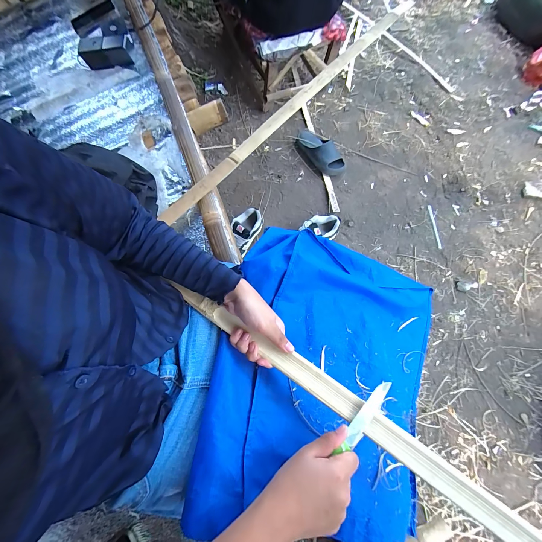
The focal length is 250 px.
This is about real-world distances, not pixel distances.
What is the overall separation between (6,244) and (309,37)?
1.434m

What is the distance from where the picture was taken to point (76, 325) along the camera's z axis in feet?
0.691

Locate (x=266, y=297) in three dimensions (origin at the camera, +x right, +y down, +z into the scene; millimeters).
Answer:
(-8, 43, 400)

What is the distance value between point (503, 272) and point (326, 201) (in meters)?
0.831

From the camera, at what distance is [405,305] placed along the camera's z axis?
50.8 centimetres

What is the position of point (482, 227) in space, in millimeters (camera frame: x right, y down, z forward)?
(972, -198, 1147)

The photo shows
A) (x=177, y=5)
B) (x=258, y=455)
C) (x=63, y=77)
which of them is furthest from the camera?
(x=177, y=5)

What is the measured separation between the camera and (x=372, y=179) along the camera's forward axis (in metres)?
1.231

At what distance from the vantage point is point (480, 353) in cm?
102.2

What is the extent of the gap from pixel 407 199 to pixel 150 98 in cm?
112.0

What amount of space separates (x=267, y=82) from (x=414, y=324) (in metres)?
1.247

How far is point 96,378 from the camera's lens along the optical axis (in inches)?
8.87

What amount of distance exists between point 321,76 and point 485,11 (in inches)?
74.45

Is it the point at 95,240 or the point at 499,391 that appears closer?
the point at 95,240

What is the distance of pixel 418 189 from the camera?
1.213 metres

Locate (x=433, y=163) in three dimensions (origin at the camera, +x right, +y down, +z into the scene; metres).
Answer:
(0.814, -0.542, 1.256)

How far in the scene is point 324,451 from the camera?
30.1cm

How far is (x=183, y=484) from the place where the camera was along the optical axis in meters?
0.335

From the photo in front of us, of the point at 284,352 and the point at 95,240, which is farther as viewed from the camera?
the point at 284,352

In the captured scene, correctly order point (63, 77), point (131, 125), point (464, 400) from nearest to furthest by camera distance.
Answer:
point (131, 125) < point (63, 77) < point (464, 400)

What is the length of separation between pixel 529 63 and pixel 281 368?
2088 millimetres

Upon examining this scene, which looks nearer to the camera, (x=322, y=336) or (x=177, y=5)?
(x=322, y=336)

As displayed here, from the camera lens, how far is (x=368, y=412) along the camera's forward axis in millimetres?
327
